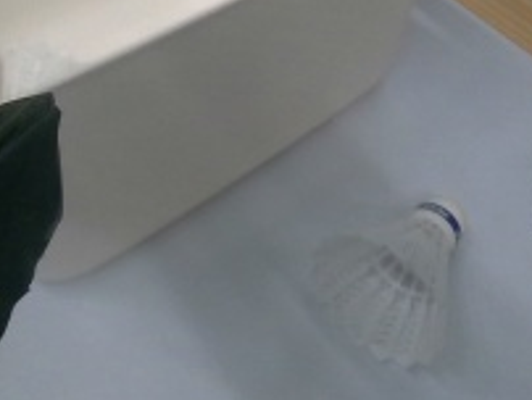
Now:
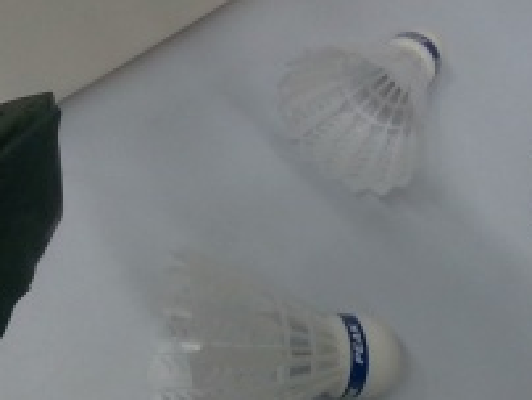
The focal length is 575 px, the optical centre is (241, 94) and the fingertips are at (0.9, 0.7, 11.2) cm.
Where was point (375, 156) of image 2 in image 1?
[400, 323]
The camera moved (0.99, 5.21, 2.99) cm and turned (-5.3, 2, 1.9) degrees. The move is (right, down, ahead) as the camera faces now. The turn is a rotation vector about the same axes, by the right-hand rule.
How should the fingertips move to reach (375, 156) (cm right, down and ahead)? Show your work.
Match in image 1: (400, 323)
Lens distortion: small
Corrected for the turn = (400, 323) rotated by (5.3, -2, -1.9) degrees = (380, 257)
Disparity in y = 257 − 156 = 101 px
Pixels from centre = 257 − 94 = 163 px
Depth = (focal length × move down − pixels from centre × move ahead) ÷ disparity = (575 × 5.21 − 163 × 2.99) ÷ 101 = (2995.75 − 487.37) ÷ 101 = 2508.38 ÷ 101 = 24.8 cm
Right of the camera = (x − centre x) × depth ÷ focal length = (375 − 241) × 24.8 ÷ 575 = 5.8 cm
Down from the camera = (y − centre y) × depth ÷ focal length = (156 − 94) × 24.8 ÷ 575 = 2.7 cm
From the fingertips = (right, down, depth) − fingertips = (5.8, 2.7, 24.8) − (0.9, 0.7, 11.2) = (4.9, 2.0, 13.6) cm
Between the fingers? no
